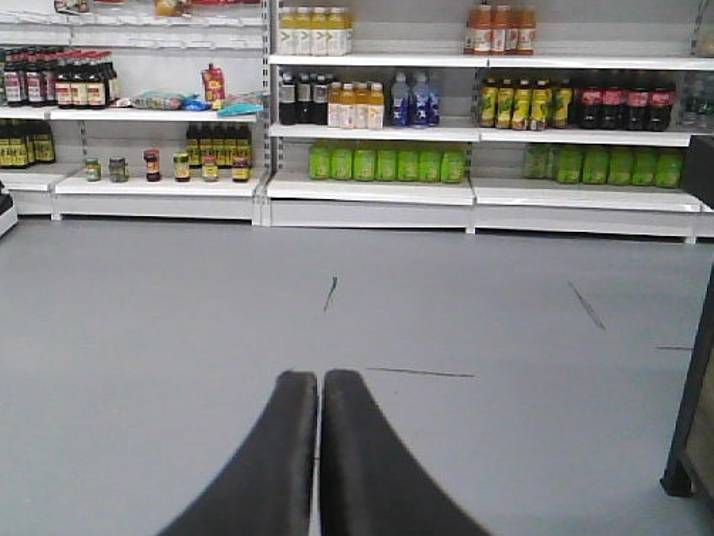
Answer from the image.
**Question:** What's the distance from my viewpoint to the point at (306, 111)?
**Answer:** Around 3.01 m.

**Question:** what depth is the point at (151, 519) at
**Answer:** Around 1.39 m.

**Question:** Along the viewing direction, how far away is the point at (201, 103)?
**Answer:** Around 3.01 m.

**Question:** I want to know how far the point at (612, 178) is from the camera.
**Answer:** Around 3.11 m.

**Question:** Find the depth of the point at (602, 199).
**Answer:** Around 2.96 m.

